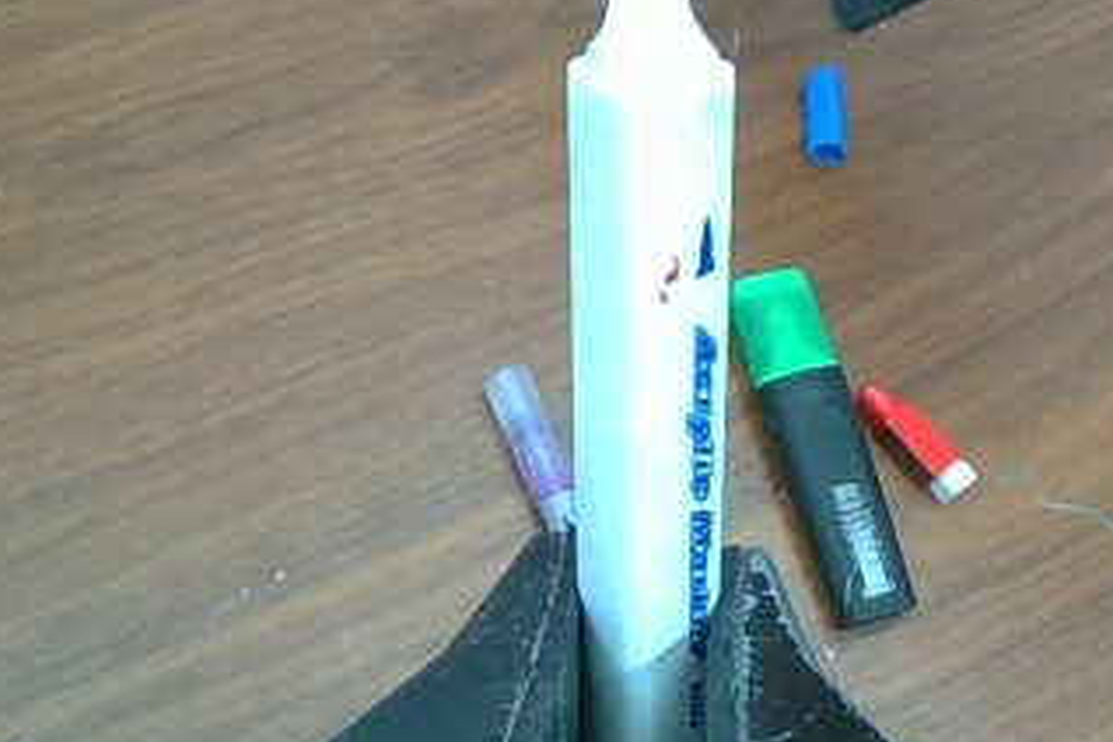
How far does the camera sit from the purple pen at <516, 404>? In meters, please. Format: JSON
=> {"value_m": 0.377}
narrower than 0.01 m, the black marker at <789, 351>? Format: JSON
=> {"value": false}
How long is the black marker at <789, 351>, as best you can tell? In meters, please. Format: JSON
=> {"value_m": 0.105}
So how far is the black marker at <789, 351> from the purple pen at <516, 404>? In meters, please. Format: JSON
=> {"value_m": 0.079}
